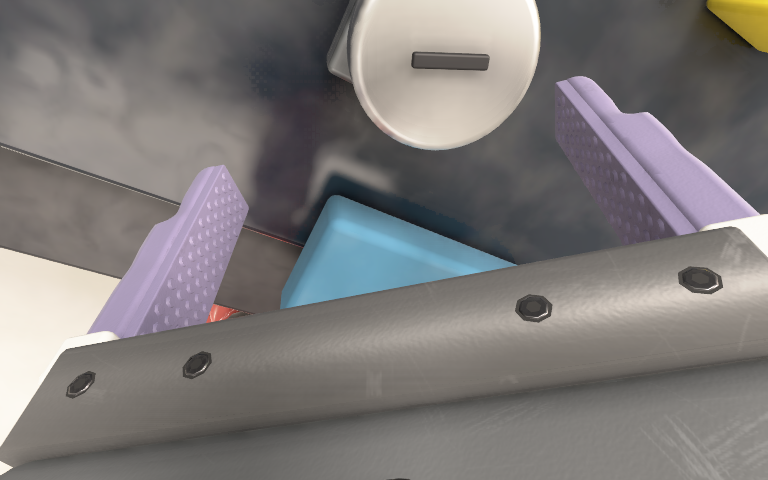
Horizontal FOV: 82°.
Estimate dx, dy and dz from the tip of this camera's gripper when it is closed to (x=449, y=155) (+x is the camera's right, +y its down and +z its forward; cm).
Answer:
(3.5, -1.7, 9.4)

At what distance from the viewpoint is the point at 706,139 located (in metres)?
0.261

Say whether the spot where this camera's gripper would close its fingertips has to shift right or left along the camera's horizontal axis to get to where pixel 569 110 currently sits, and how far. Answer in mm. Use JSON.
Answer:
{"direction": "right", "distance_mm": 51}

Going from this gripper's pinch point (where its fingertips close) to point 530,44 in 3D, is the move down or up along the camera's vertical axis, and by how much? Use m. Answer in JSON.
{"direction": "up", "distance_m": 0.035}

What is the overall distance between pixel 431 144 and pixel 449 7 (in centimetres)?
4.5

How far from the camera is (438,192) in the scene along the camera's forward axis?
0.837 feet

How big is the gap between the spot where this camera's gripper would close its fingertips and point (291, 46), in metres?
0.090

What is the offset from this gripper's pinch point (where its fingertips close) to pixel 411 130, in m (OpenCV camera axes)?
(0.009, -0.009, 0.008)

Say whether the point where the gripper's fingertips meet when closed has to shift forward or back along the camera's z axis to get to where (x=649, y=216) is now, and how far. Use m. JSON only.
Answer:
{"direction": "back", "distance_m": 0.061}

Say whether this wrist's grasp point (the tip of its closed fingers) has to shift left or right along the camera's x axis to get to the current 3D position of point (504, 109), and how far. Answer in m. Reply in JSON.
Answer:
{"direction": "right", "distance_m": 0.043}

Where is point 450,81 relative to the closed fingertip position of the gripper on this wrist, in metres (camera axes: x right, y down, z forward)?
(0.022, -0.024, 0.001)

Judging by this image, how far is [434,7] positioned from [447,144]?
0.046 m

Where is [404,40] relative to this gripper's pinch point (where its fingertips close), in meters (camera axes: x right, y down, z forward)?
(0.006, -0.034, -0.008)

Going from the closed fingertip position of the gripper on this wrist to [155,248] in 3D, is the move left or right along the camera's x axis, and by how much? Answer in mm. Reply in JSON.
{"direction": "left", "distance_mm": 63}

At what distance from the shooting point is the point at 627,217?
98 mm

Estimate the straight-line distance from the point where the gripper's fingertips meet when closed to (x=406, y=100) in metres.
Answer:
0.019

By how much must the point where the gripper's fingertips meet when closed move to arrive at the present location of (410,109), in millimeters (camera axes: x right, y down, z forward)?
(8, -15, 4)

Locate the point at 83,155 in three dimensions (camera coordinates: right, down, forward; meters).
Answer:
(-0.148, -0.042, 0.216)

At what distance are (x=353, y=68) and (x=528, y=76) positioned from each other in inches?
2.40

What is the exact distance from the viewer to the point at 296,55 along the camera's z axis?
20.5 centimetres
